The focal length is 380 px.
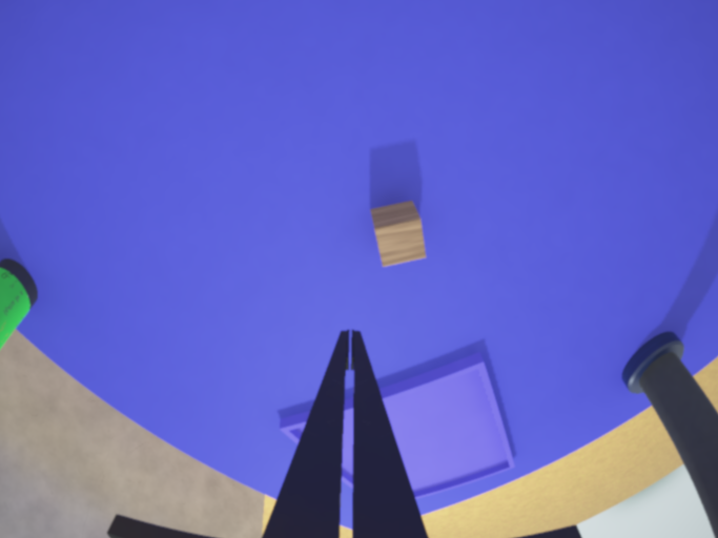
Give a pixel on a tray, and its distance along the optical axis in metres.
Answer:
(435,428), 0.382 metres

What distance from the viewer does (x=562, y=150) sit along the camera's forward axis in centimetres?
22.4

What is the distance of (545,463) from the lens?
19.16 inches

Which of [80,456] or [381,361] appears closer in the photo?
[381,361]

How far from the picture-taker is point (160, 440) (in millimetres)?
641

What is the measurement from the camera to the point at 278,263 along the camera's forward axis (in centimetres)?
25.9

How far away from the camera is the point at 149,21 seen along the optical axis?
163 mm

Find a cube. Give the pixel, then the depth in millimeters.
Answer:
(398, 233), 221 millimeters

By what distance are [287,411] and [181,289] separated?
0.539ft

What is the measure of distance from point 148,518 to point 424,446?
0.522 m

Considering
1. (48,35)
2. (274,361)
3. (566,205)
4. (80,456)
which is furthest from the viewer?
(80,456)

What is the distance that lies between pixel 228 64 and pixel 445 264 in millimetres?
193

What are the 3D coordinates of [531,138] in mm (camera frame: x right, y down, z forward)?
(111, -84, 219)

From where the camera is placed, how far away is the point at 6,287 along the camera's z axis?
218 mm

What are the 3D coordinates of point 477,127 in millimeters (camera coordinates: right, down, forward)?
(72, -86, 215)

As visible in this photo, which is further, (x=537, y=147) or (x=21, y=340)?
(x=21, y=340)

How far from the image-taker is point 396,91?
20.1 centimetres

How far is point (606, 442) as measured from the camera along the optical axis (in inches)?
75.34
